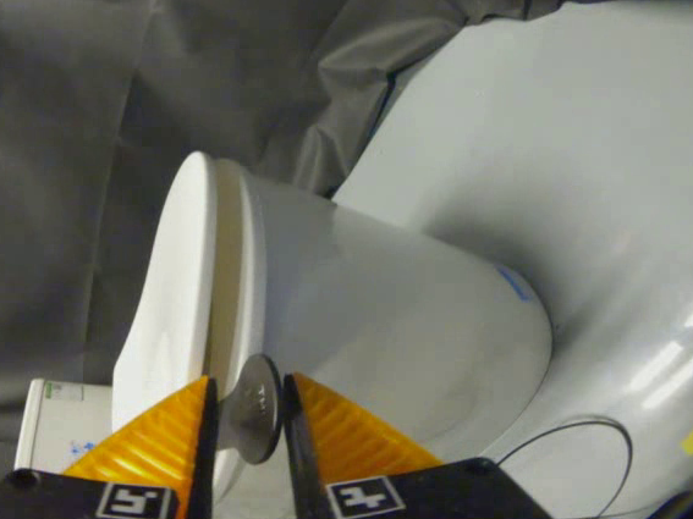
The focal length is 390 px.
- the point at 520,183 observed depth: 489 mm
- camera-to-point at 106,281 distance: 898 mm
- farther from camera (the point at 273,176 vs the point at 384,144): the point at 273,176
- estimated depth of the point at 0,54: 471 mm
- the point at 378,70 range from camera: 780 mm
- depth of the point at 373,176: 856 mm
- range the point at 106,281 to the point at 373,176: 743 mm
